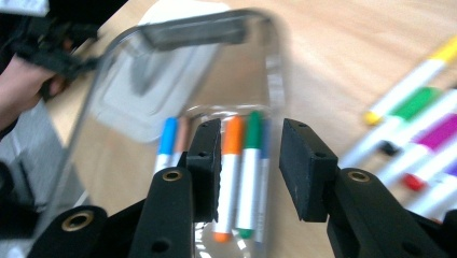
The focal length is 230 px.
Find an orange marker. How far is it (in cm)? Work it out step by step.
Location: (232, 143)
Edges: (221, 242), (236, 116)
Size in pixels = sqrt((236 - 221)^2 + (242 - 116)^2) = 127 px
Real size ≈ 13.3 cm
Depth = focal length * real size / size in pixels = 230 * 13.3 / 127 = 24.1 cm
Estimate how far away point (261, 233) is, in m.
0.228
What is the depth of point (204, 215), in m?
0.081
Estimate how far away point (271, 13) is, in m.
0.336
